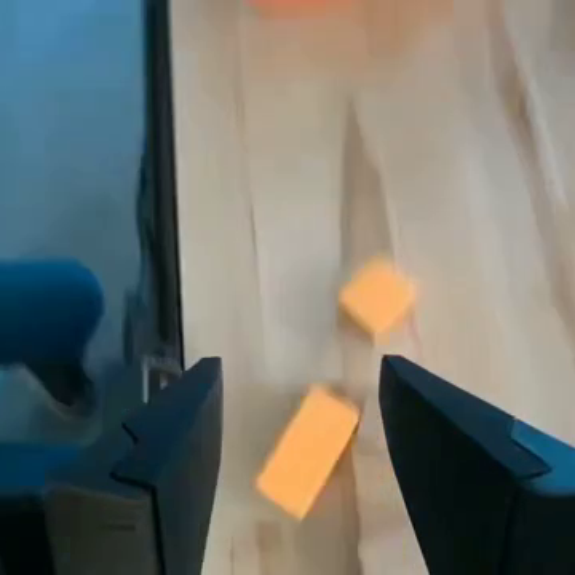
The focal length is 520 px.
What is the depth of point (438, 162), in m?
0.314
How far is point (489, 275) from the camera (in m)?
0.292
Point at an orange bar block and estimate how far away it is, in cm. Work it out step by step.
Pixel: (293, 476)
Opposite edges: (278, 503), (339, 398)
Size in pixels = √((339 - 278)² + (503 - 398)²) = 121 px
Real size ≈ 6.1 cm
Distance = focal length · real size / size in pixels = 520 · 6.1 / 121 = 26.2 cm
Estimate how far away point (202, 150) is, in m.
0.350
